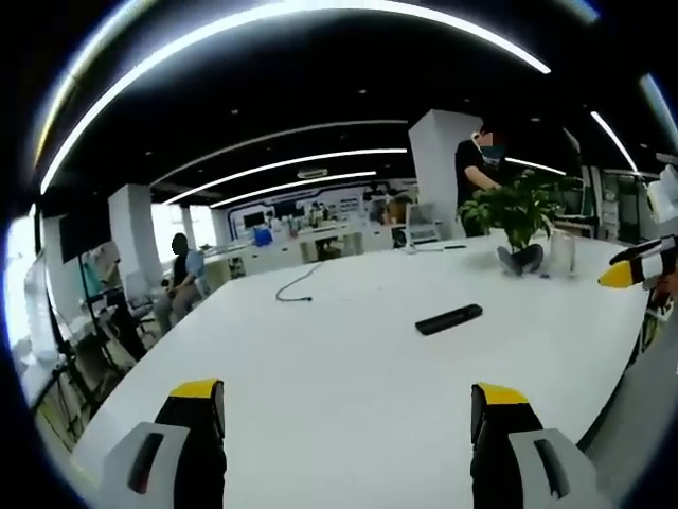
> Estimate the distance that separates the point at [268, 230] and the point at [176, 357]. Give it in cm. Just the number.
303.2
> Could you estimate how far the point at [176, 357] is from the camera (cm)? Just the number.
38.9
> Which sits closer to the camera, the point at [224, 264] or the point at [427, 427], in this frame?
point at [427, 427]
